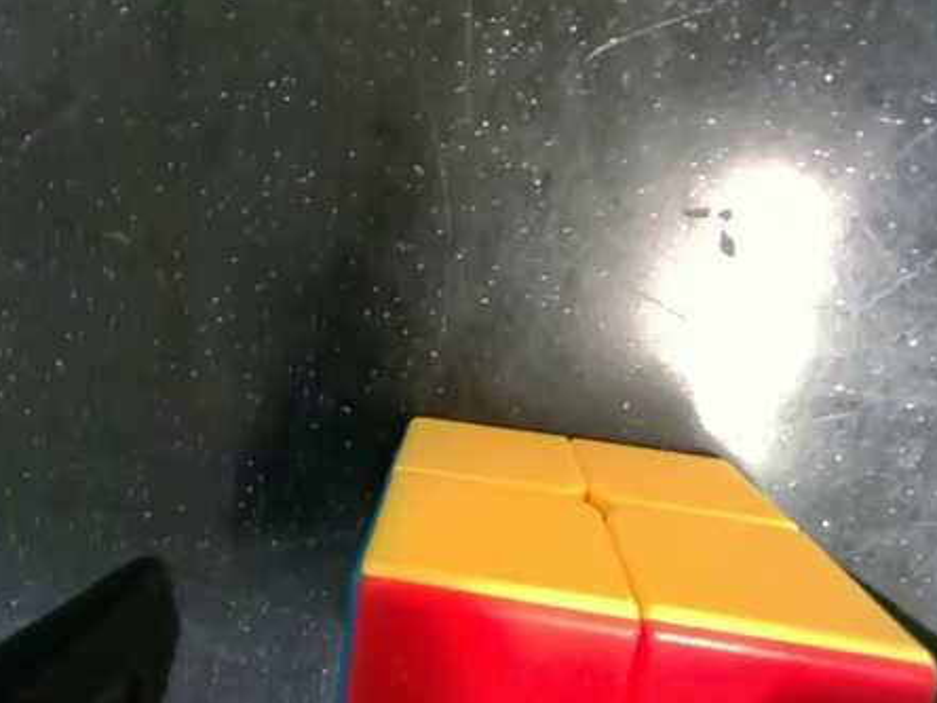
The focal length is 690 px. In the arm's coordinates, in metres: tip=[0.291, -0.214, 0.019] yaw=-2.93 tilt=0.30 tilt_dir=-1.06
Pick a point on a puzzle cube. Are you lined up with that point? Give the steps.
Puzzle cube: pixel (596, 537)
Where the gripper would land: (422, 575)
Error right in the image ≈ 0.021 m
Error up in the image ≈ 0.016 m
Image right, in the arm's axes = (cos(yaw), sin(yaw)) = (cos(-2.93), sin(-2.93)) = (-0.978, -0.210)
Image up, in the arm's axes = (-sin(yaw), cos(yaw)) = (0.210, -0.978)
Move = error right × image right + error up × image up = 0.021 × (-0.978, -0.210) + 0.016 × (0.210, -0.978) = (-0.017, -0.020) m
New position = tip + move = (0.291, -0.214) + (-0.017, -0.020) = (0.274, -0.234) m
Distance to move = √((-0.017)² + (-0.020)²) = 0.026 m
Lined up (within 0.02 m)? 0.026 ≥ 0.02, so no
